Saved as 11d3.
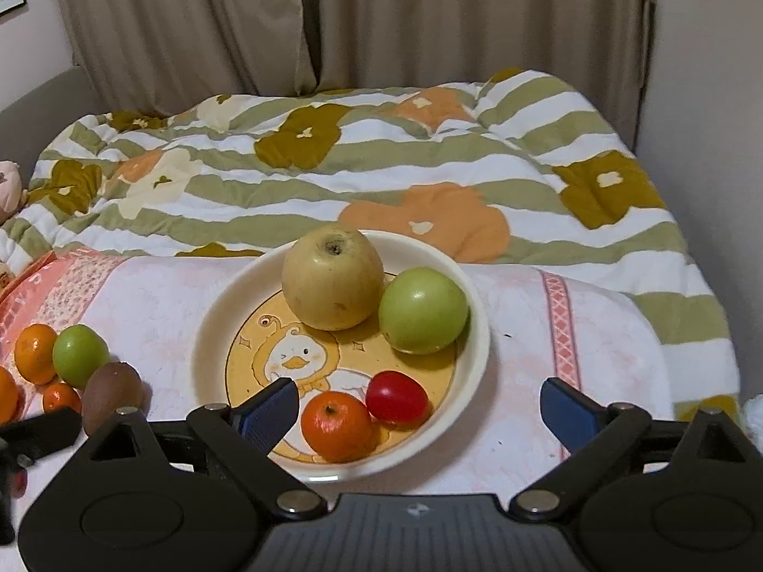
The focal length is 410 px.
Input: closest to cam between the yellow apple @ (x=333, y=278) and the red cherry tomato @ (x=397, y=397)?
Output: The red cherry tomato
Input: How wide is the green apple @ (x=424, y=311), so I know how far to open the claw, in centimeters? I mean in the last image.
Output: Around 5.3 cm
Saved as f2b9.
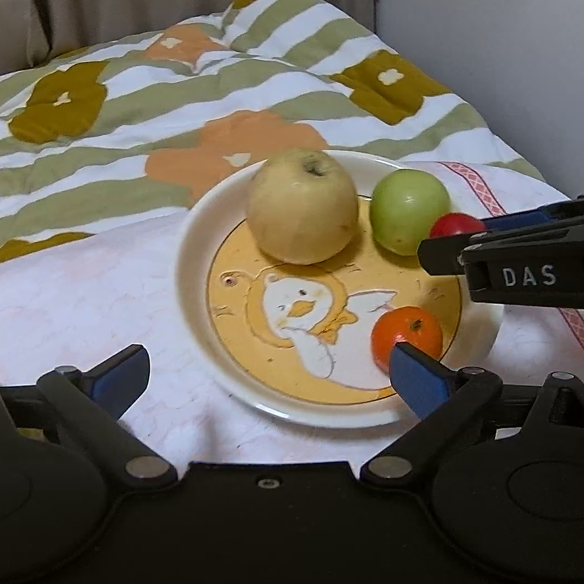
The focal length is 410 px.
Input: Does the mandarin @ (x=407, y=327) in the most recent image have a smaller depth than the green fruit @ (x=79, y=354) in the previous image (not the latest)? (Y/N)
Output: Y
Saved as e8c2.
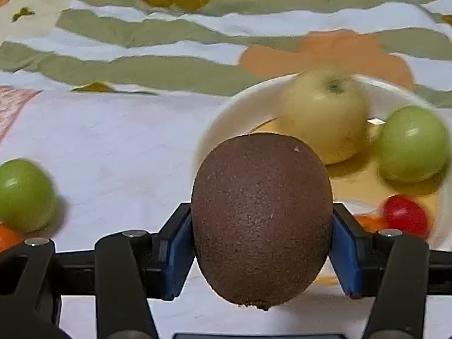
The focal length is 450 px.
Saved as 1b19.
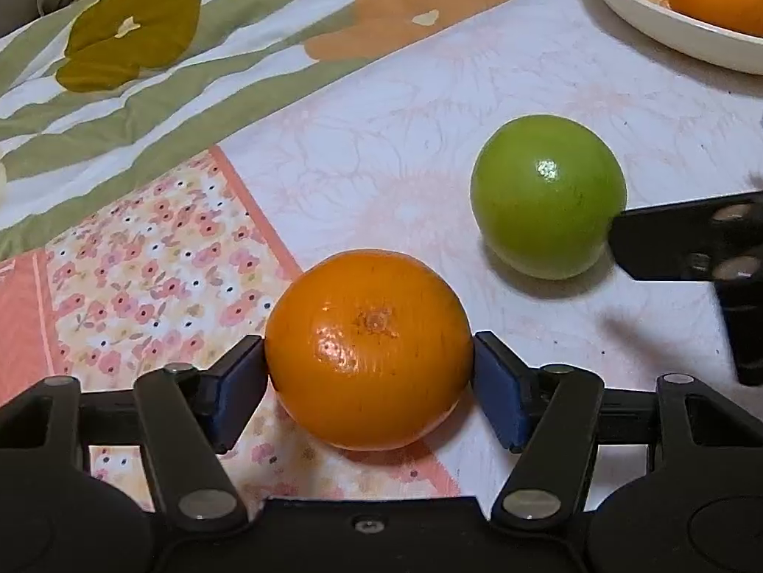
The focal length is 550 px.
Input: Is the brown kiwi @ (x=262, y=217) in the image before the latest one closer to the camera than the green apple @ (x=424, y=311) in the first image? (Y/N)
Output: Y
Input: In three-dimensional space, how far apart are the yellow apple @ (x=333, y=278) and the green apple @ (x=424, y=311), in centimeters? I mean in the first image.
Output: Around 6.1 cm
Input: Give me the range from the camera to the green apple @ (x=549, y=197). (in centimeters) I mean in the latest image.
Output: Around 15.7 cm
